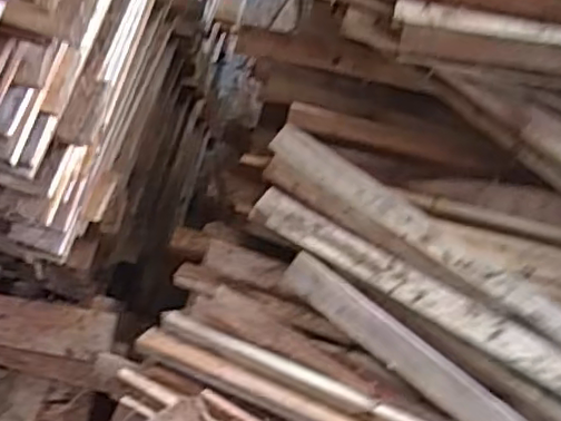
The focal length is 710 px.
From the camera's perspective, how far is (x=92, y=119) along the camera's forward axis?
28.40 inches

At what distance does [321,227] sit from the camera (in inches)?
35.59

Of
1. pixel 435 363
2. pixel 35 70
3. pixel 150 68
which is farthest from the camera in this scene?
pixel 150 68

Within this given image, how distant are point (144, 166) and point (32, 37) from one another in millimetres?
559

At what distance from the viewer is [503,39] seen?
85.9cm

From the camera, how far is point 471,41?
864mm

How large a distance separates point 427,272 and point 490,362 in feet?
0.415

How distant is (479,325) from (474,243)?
12.8cm

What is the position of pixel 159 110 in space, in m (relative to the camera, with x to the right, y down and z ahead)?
(-0.195, -0.161, 1.133)

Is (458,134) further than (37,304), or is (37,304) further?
(37,304)

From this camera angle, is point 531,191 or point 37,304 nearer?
point 531,191

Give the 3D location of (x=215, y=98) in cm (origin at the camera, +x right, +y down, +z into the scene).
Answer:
(-13.3, -22.8, 143.5)

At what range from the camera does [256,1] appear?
175.6 centimetres

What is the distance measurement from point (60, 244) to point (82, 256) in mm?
129

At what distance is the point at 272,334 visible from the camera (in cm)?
88.1

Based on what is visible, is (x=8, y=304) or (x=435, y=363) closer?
(x=435, y=363)

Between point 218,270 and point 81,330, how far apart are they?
0.246 meters

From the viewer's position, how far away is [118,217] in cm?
101.6

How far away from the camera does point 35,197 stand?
28.74 inches

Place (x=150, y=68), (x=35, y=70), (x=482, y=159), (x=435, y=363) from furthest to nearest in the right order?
(x=150, y=68)
(x=482, y=159)
(x=435, y=363)
(x=35, y=70)

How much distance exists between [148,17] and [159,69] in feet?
0.389

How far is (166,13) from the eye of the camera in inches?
40.30

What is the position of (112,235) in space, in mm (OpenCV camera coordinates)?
(-245, 37, 1027)
